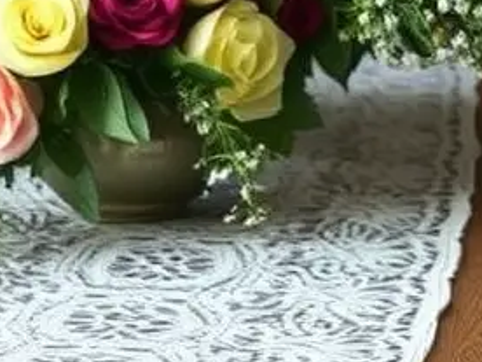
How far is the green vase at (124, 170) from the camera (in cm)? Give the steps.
Opposite edges: (48, 186), (198, 141)
Real size ≈ 11.2 cm
Apparent size = √((198 - 48)² + (186 - 141)²) = 157 px
Focal length ≈ 2190 px
Depth = focal length · real size / apparent size = 2190 · 11.2 / 157 = 156.2 cm
